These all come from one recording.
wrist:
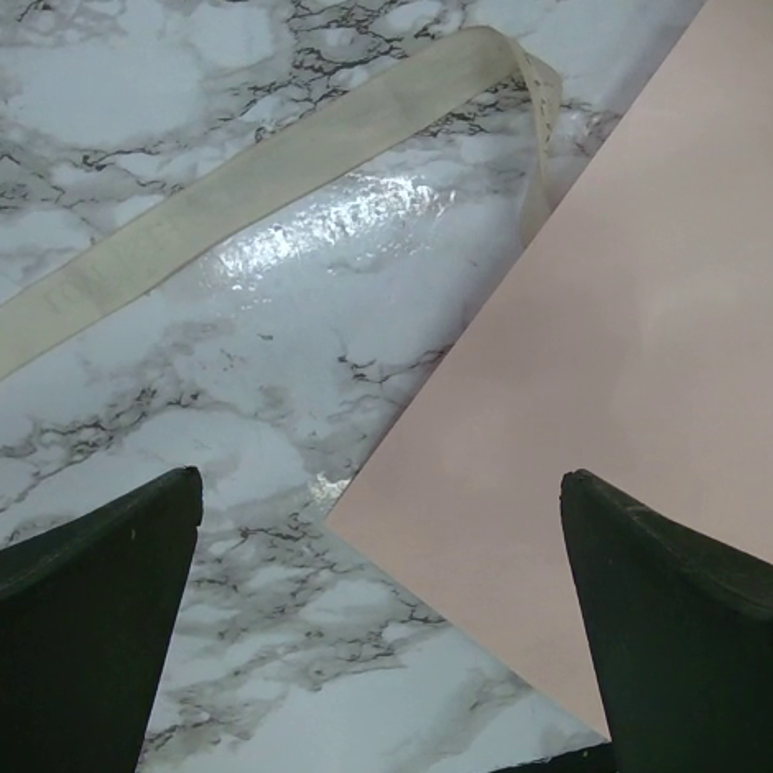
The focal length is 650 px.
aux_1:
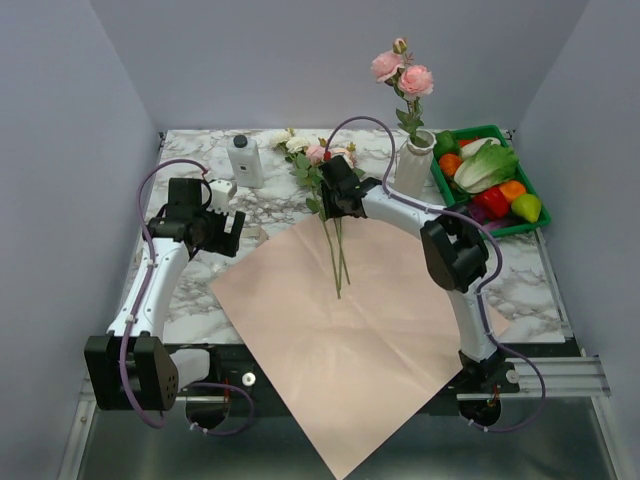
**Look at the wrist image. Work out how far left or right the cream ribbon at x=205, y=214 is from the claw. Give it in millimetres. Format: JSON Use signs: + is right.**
{"right_mm": -74}

